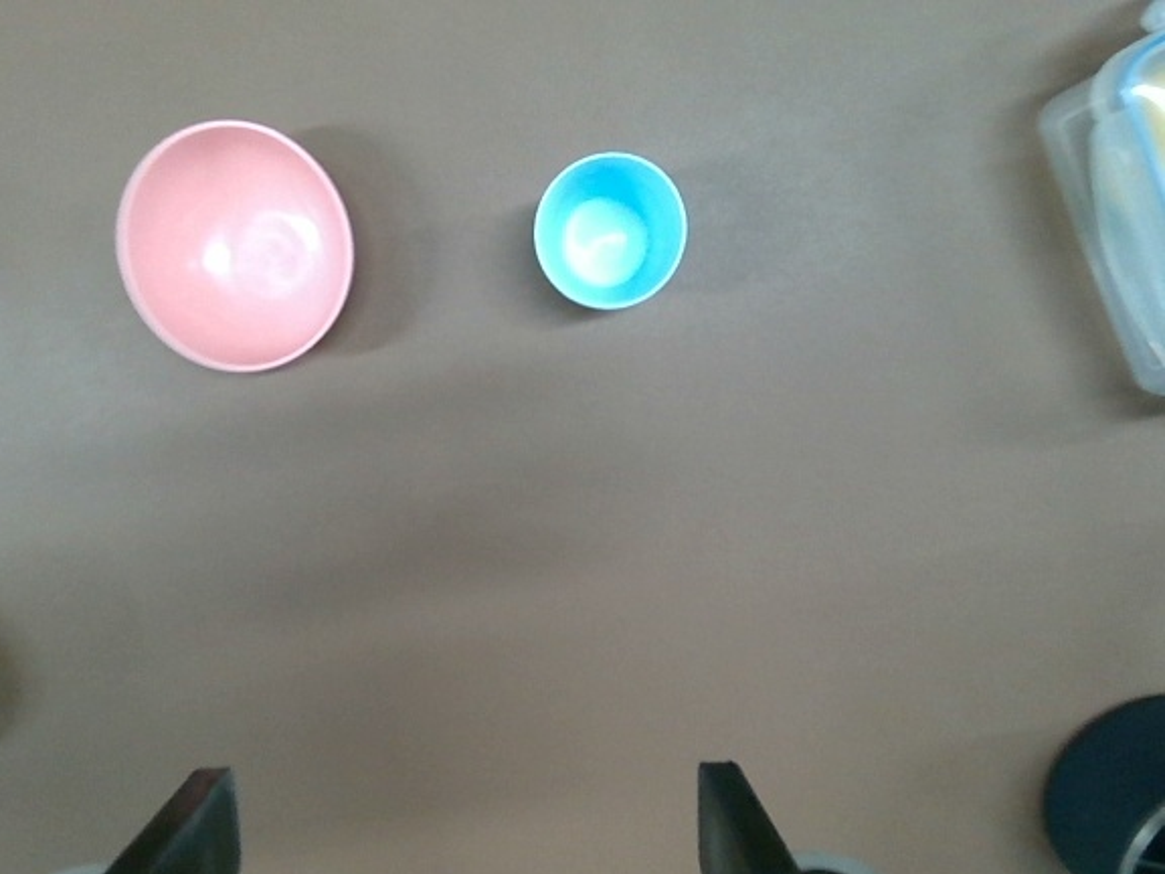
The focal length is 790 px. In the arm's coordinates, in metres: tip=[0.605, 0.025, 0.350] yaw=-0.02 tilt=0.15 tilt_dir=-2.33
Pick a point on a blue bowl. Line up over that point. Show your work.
Blue bowl: at (609, 217)
Going straight down, the gripper lands at: (555, 458)
Error right in the image: about 0.033 m
Error up in the image: about 0.148 m
Image right, in the arm's axes = (cos(yaw), sin(yaw)) = (cos(-0.02), sin(-0.02)) = (1.000, -0.020)
Image up, in the arm's axes = (-sin(yaw), cos(yaw)) = (0.020, 1.000)
Move = error right * image right + error up * image up = 0.033 * (1.000, -0.020) + 0.148 * (0.020, 1.000) = (0.036, 0.147) m
Goal = tip + move = (0.605, 0.025) + (0.036, 0.147) = (0.641, 0.172) m
Length of the move = sqrt(0.036^2 + 0.147^2) = 0.151 m
Lined up before the move (within 0.02 m)? 0.151 >= 0.02, so no
